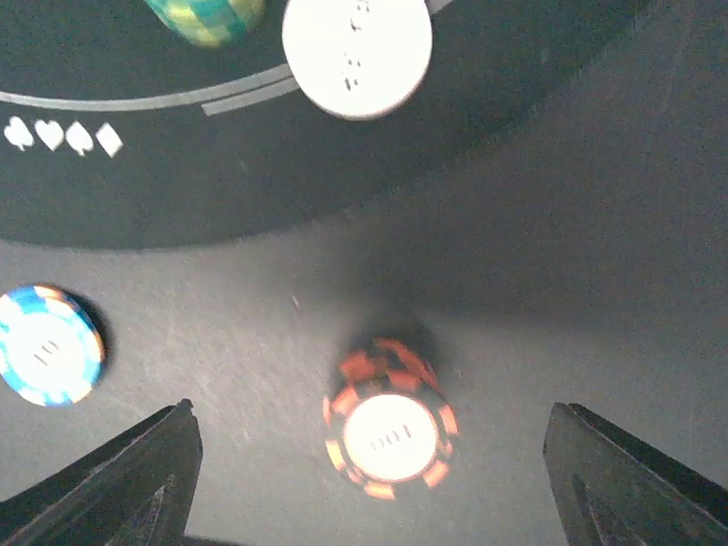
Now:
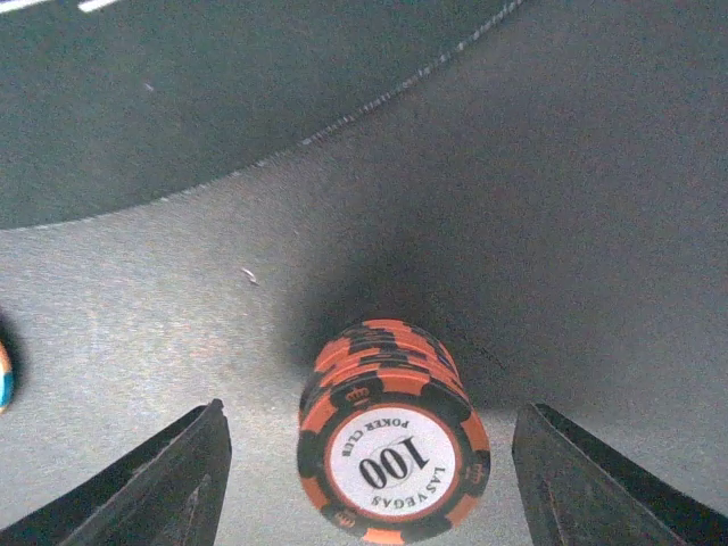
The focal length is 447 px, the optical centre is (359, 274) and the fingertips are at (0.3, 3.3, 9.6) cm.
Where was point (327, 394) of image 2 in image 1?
[351, 386]
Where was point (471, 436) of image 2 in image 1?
[445, 421]
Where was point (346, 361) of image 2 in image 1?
[363, 365]
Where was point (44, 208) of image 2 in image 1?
[150, 237]
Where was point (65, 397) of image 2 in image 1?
[140, 381]
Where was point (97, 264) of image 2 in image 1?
[181, 282]
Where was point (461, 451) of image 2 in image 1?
[438, 432]
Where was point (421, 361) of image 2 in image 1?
[415, 367]
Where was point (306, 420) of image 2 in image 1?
[335, 405]
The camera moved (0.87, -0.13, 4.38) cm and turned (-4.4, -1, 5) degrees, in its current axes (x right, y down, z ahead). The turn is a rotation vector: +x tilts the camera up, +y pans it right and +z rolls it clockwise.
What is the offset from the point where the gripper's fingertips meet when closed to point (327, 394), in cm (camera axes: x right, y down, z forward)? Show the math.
Match in image 1: (351, 386)
Lens distortion: small
Corrected for the turn = (351, 386) rotated by (4.4, 1, -5) degrees = (367, 350)
Disparity in y = 350 - 394 = -44 px
Pixels from centre = 350 - 274 = 76 px
Depth = (focal length * move down - pixels from centre * move ahead) / disparity = (447 * (-0.13) - 76 * 4.38) / (-44) = (-58.11 - 332.88) / (-44) = -390.99 / (-44) = 8.9 cm
Right of the camera = (x - centre x) * depth / focal length = (327 - 359) * 8.9 / 447 = -0.6 cm
Down from the camera = (y - centre y) * depth / focal length = (394 - 274) * 8.9 / 447 = 2.4 cm
Offset = (right, down, depth) - fingertips = (-0.6, 2.4, 8.9) - (0.3, 3.3, 9.6) = (-0.9, -0.9, -0.7) cm
Between the fingers? maybe
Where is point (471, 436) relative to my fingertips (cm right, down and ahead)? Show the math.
Match in image 1: (445, 421)
Lens distortion: small
Corrected for the turn = (445, 421) rotated by (4.4, 1, -5) degrees = (462, 376)
Disparity in y = 376 - 436 = -60 px
Pixels from centre = 376 - 274 = 102 px
Depth = (focal length * move down - pixels from centre * move ahead) / disparity = (447 * (-0.13) - 102 * 4.38) / (-60) = (-58.11 - 446.76) / (-60) = -504.87 / (-60) = 8.4 cm
Right of the camera = (x - centre x) * depth / focal length = (471 - 359) * 8.4 / 447 = 2.1 cm
Down from the camera = (y - centre y) * depth / focal length = (436 - 274) * 8.4 / 447 = 3.0 cm
Offset = (right, down, depth) - fingertips = (2.1, 3.0, 8.4) - (0.3, 3.3, 9.6) = (1.8, -0.3, -1.2) cm
Between the fingers? yes
